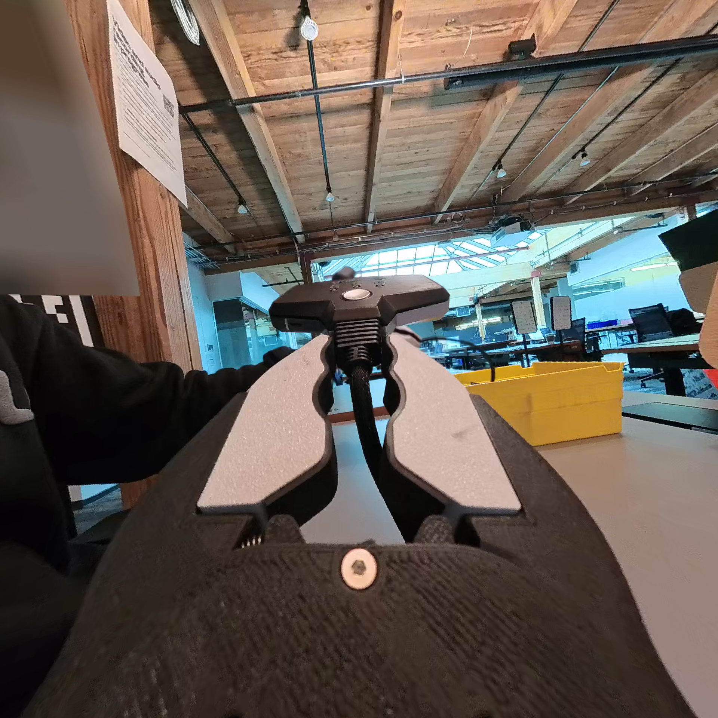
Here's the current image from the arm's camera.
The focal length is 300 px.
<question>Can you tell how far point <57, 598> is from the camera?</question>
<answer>About 0.239 m.</answer>
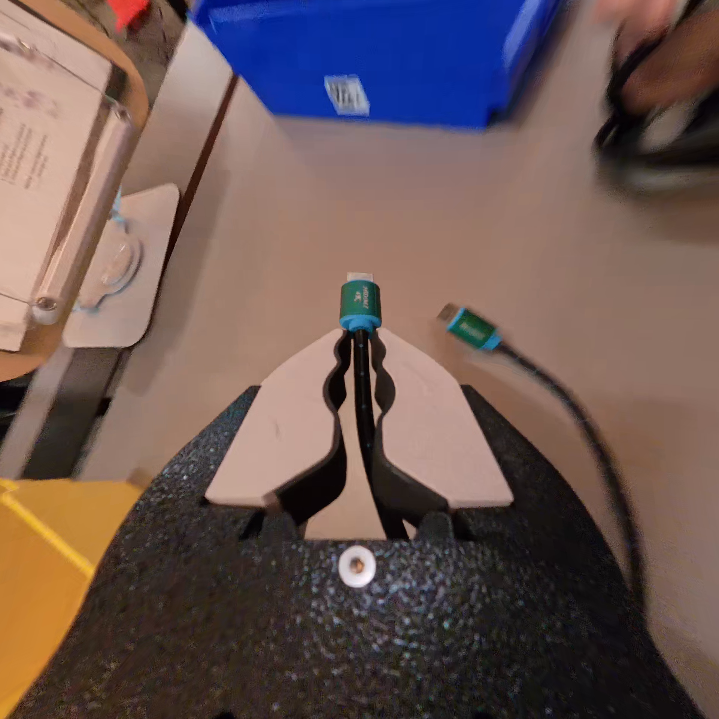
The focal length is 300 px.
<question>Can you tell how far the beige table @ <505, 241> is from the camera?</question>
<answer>About 0.236 m.</answer>
